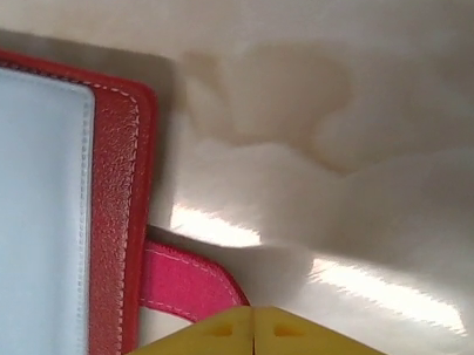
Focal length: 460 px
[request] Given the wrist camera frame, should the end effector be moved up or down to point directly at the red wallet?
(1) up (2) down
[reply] 1
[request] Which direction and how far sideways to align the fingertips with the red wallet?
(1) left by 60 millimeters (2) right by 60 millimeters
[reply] 1
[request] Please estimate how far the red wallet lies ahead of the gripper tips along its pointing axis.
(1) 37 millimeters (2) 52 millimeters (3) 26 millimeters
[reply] 1
